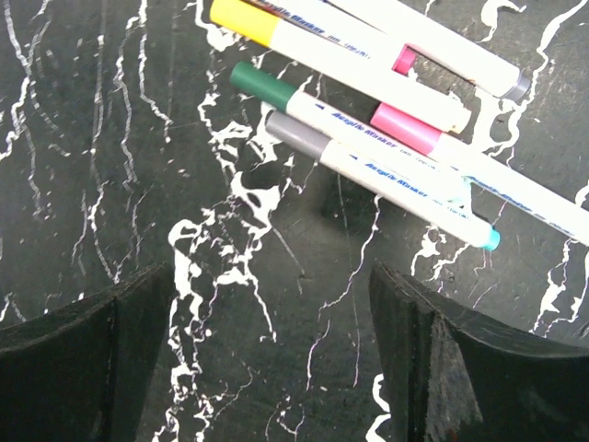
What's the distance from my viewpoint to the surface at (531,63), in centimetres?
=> It's about 16.8 centimetres away.
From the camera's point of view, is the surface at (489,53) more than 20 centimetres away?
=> no
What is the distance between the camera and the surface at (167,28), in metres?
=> Somewhere near 0.193 metres.
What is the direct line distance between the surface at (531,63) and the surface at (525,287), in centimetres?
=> It comes to 10.6 centimetres.
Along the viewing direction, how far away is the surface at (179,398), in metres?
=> Maybe 0.273 metres.
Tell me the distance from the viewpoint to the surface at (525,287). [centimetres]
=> Its depth is about 19.9 centimetres.
